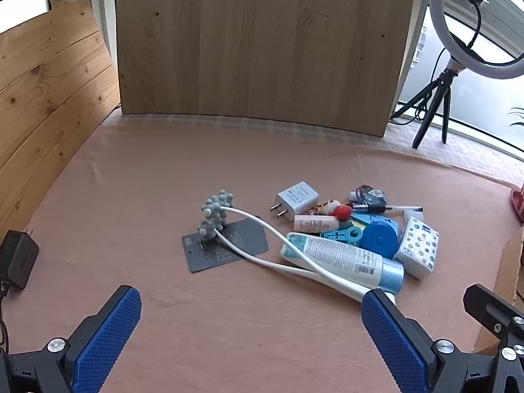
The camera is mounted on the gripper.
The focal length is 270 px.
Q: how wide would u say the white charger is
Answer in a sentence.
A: I'd say 5.3 cm.
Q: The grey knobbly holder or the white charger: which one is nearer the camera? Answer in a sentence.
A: The grey knobbly holder is closer to the camera.
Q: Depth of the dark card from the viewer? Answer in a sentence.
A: The depth is 30.3 cm.
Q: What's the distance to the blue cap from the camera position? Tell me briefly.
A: Maybe 25.7 cm.
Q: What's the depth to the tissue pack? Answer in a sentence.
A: It's about 28.4 cm away.
